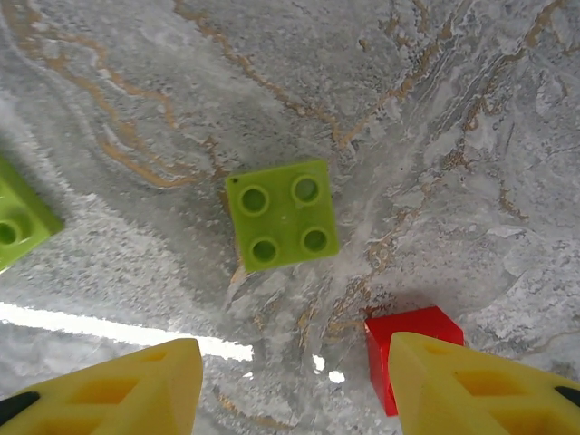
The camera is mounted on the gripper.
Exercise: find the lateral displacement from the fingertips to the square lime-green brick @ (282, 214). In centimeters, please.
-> 0.4 cm left
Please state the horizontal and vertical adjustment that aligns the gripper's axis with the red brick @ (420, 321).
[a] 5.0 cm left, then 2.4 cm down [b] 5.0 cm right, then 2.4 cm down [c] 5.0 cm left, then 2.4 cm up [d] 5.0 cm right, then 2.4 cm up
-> [b] 5.0 cm right, then 2.4 cm down
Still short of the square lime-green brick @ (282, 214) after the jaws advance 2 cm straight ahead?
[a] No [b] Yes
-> [b] Yes
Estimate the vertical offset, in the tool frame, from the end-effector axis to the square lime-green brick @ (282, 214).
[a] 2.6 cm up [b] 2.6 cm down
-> [a] 2.6 cm up
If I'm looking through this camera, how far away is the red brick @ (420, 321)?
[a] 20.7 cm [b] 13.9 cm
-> [b] 13.9 cm
